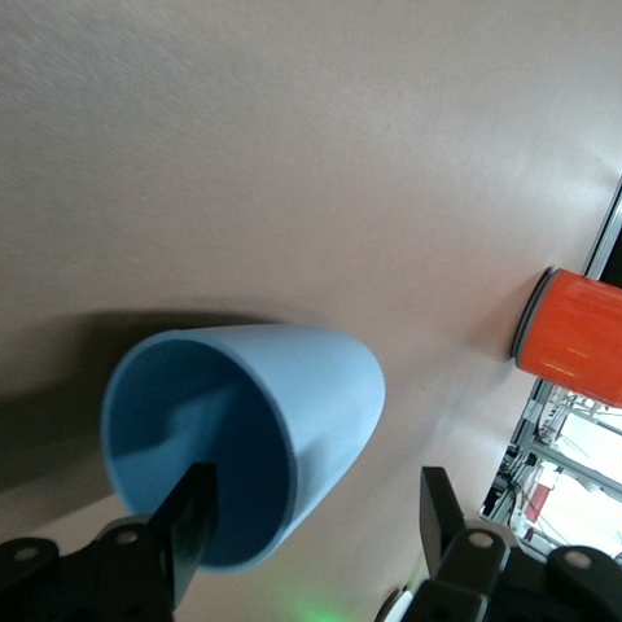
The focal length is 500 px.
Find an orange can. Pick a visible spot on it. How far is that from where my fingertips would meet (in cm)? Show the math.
Where the fingertips would meet: at (318, 506), depth ≈ 16.4 cm
Orange can: at (592, 337), depth ≈ 72.3 cm
Ahead = object depth - fingertip depth = 72.3 - 16.4 = 55.9 cm
Right of the fingertips ≈ 36.1 cm
Down from the fingertips ≈ -3.2 cm
Distance = √(ahead² + right² + down²) = √(55.9² + 36.1² + (-3.2)²) = 66.6 cm
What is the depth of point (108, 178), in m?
0.143
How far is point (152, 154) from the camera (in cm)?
15.2
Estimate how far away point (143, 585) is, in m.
0.093
